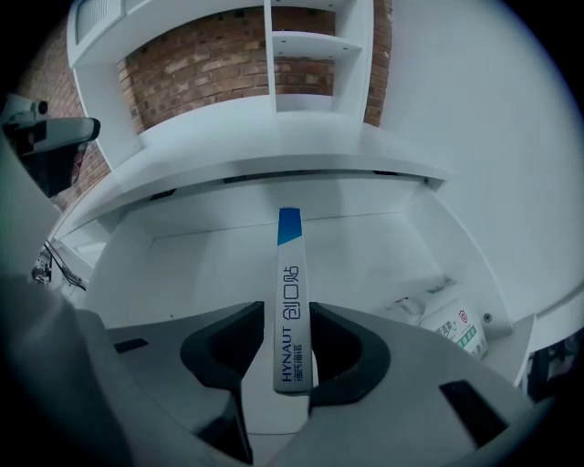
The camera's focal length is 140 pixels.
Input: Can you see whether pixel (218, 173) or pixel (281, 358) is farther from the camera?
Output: pixel (218, 173)
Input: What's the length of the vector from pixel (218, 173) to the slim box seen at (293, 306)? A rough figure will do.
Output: ~14 cm
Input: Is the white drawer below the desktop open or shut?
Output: The drawer is open.
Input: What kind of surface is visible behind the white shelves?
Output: A brick-patterned wall is visible behind the shelves.
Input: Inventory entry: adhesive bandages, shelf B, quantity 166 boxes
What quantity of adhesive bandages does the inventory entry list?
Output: 166 boxes
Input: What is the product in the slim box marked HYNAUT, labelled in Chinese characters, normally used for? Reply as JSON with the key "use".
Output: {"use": "covering and protecting small cuts or wounds"}
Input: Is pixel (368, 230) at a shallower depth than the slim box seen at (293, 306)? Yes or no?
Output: no
